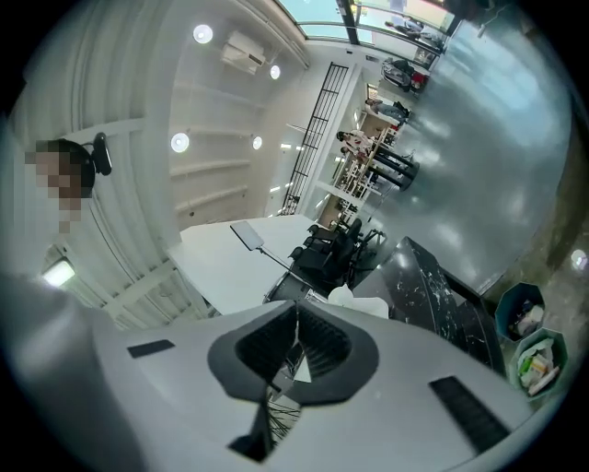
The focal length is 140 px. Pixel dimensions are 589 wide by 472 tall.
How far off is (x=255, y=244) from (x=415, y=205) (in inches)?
83.09

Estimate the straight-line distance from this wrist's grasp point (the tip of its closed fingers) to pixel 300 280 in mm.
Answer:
1952

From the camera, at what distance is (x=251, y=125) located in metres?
5.113

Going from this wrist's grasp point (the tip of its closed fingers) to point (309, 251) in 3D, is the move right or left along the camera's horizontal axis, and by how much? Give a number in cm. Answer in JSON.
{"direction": "right", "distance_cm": 24.5}

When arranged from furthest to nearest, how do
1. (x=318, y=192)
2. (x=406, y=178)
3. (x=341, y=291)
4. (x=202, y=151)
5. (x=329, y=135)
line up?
(x=318, y=192), (x=329, y=135), (x=202, y=151), (x=406, y=178), (x=341, y=291)

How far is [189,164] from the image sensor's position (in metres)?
4.024

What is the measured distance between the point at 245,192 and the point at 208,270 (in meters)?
6.310

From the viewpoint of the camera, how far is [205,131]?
372.8 centimetres

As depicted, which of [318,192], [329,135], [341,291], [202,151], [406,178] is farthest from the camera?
[318,192]

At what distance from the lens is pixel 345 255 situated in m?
1.796

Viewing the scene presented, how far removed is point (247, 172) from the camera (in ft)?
21.655

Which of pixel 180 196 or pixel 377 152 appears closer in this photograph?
pixel 377 152

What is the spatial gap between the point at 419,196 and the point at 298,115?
5.722m

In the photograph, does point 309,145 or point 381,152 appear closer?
point 381,152

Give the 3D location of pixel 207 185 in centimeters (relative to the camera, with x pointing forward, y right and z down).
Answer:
(519.2, -375.6, -196.9)

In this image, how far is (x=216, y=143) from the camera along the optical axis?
443.9cm

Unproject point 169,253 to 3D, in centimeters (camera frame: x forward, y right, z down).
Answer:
(145.4, -165.8, 27.6)

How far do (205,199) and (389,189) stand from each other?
6.562 metres

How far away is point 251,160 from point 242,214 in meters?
2.935

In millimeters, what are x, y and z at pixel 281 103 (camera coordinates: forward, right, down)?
(4622, -619, -5400)

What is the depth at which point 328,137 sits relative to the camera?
15.854ft

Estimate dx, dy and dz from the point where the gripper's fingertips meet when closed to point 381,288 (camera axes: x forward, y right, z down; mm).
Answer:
(297, 292, 134)

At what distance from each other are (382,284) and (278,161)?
6.653 meters

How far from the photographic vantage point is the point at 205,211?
217.81 inches

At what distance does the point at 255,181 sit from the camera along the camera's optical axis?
6680mm

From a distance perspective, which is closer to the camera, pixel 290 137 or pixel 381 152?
pixel 381 152

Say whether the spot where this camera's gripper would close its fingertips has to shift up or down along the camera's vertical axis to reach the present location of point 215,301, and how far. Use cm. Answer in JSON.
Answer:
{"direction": "down", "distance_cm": 72.2}
